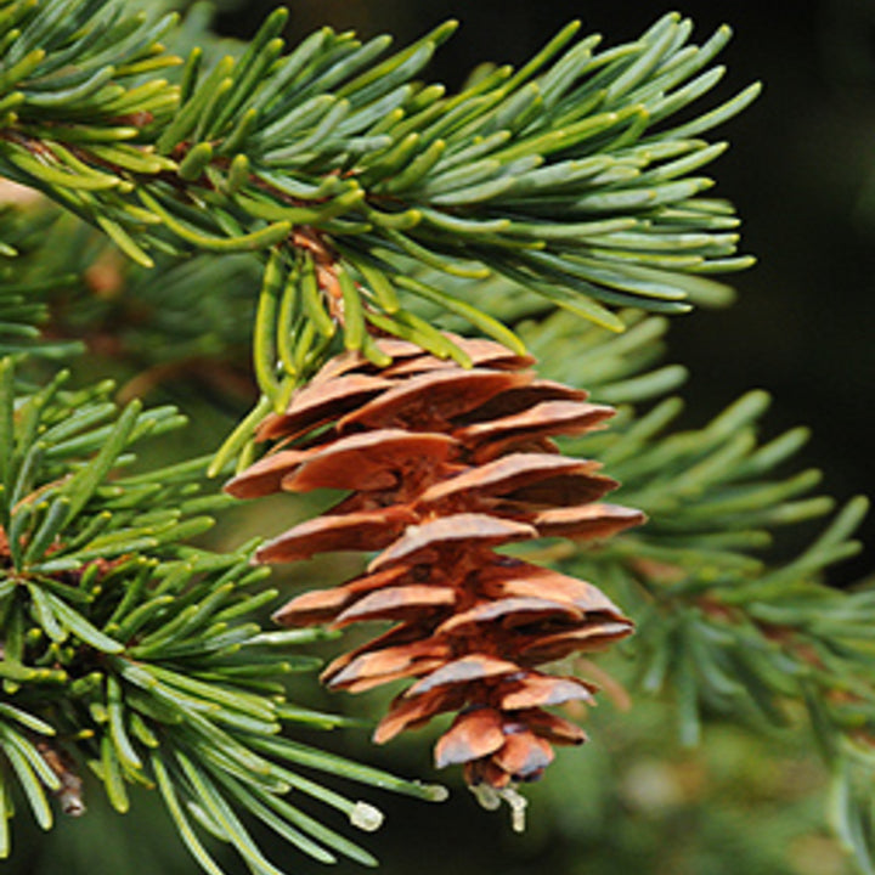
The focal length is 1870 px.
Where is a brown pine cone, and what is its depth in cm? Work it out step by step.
Pixel: (445, 541)
Edges: (379, 340), (532, 778)
Size in the image = sqrt((532 - 379)**2 + (778 - 340)**2) = 464 px
Real size ~ 3.8 cm
Distance from the camera = focal length * real size / size in the image = 1870 * 3.8 / 464 = 15.3 cm
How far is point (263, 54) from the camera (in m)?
0.153
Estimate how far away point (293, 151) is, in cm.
15.4
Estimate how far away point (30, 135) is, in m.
0.156
